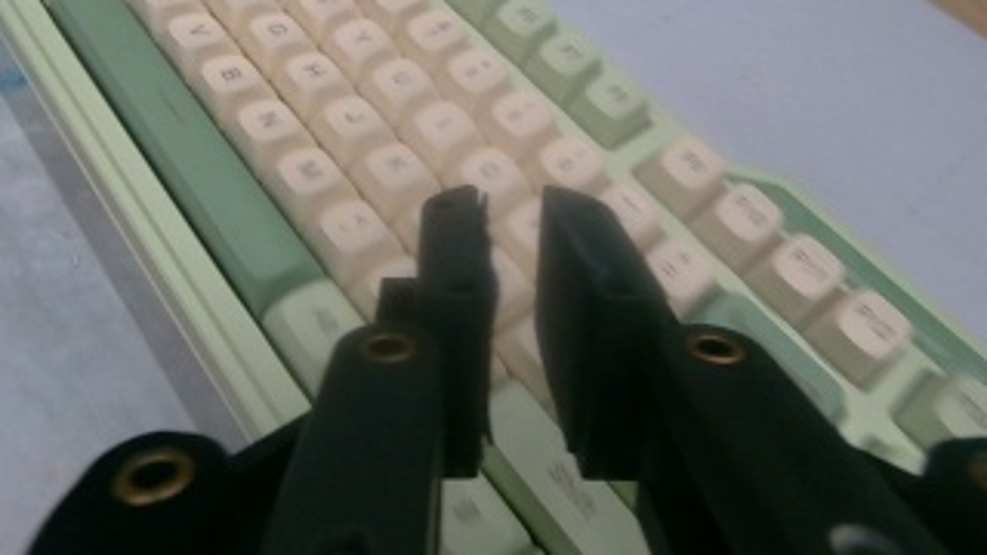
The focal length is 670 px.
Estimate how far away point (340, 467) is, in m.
0.057
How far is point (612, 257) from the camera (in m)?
0.086
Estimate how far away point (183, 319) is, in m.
0.149
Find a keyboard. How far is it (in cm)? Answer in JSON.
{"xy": [300, 66], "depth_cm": 17.9}
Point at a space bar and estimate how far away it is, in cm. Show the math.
Location: (266, 263)
Opposite edges: (150, 157), (205, 117)
Span in pixels = √((205 - 150)² + (157 - 117)²) = 68 px
Real span ≈ 1.6 cm
Depth = focal length × real span / span in pixels = 670 × 1.6 / 68 = 15.8 cm
